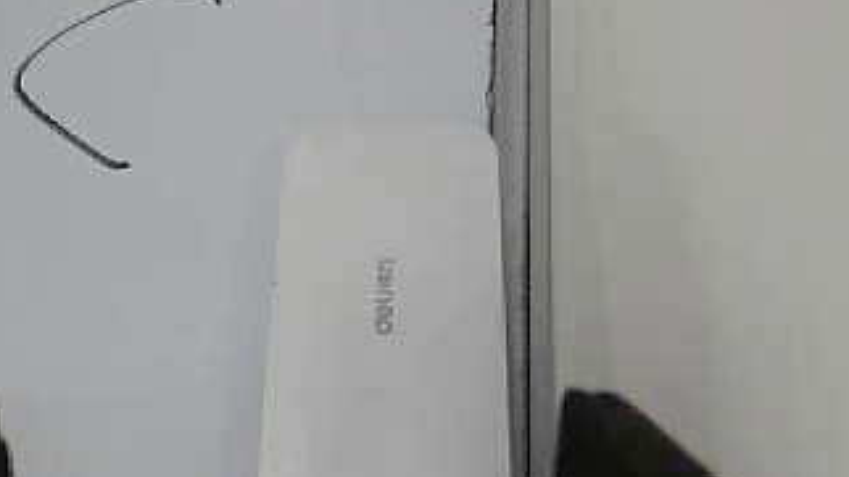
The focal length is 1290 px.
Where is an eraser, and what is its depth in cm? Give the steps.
Pixel: (388, 346)
Endpoints: (267, 350), (507, 350)
Apparent span = 507 - 267 = 240 px
Real span ≈ 6.3 cm
Depth = focal length * real span / apparent span = 1290 * 6.3 / 240 = 33.9 cm
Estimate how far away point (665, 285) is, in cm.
37.7
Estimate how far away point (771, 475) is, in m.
0.34
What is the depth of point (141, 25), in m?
0.45
